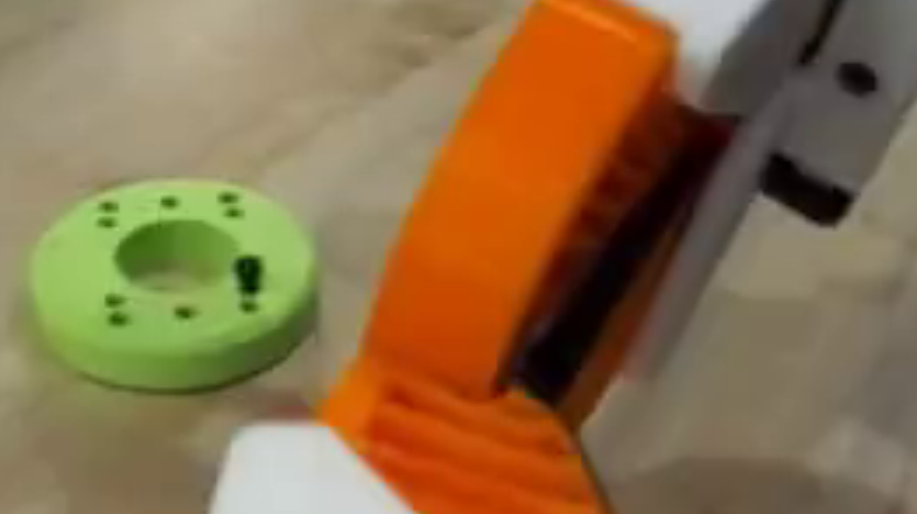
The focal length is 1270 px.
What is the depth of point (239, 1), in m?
0.583
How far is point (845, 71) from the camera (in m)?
0.220
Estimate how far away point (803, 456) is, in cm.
40.3
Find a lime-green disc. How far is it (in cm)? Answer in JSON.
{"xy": [173, 270], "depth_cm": 42.3}
